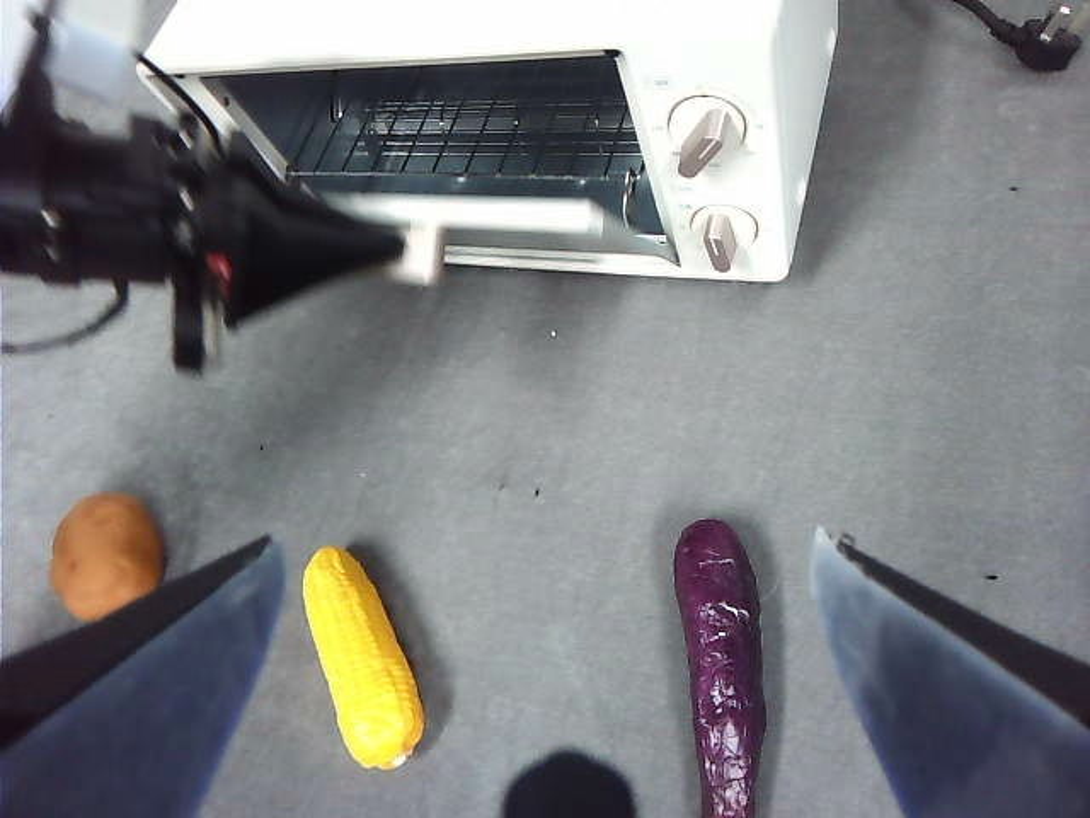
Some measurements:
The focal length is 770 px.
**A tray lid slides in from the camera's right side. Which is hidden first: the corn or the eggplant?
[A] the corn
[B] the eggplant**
[B] the eggplant

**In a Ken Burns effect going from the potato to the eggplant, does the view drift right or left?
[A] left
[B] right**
[B] right

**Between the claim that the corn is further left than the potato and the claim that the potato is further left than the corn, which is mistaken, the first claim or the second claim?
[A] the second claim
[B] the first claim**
[B] the first claim

